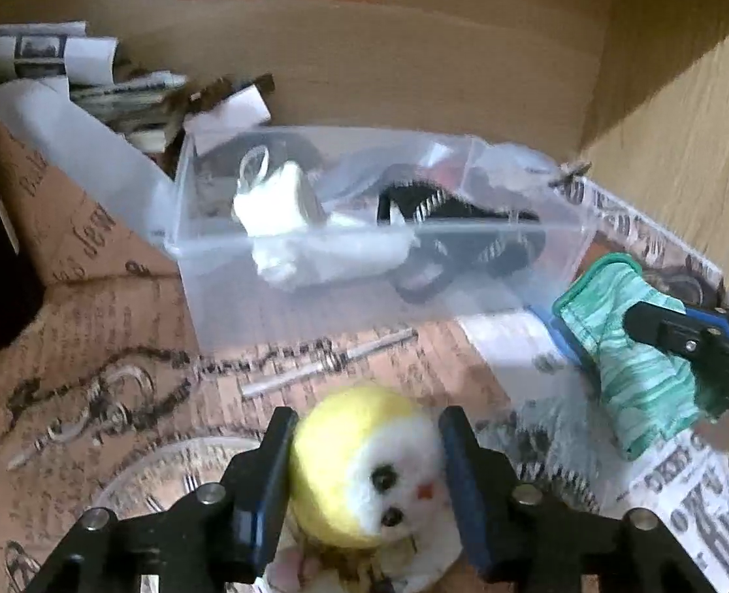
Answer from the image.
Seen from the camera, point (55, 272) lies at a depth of 22.2 centimetres.
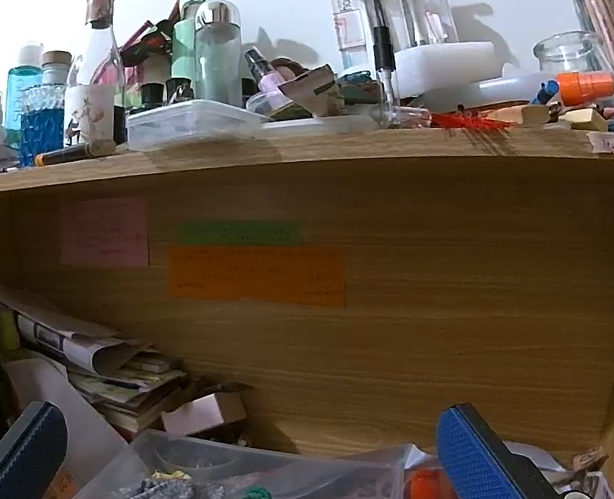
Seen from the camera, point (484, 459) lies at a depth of 8.6 centimetres.
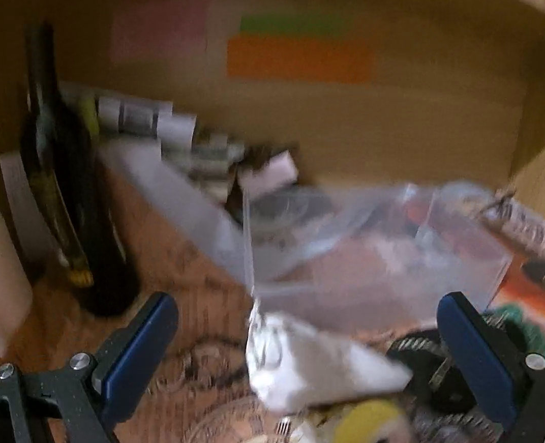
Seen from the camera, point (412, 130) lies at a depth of 43.5 centimetres.
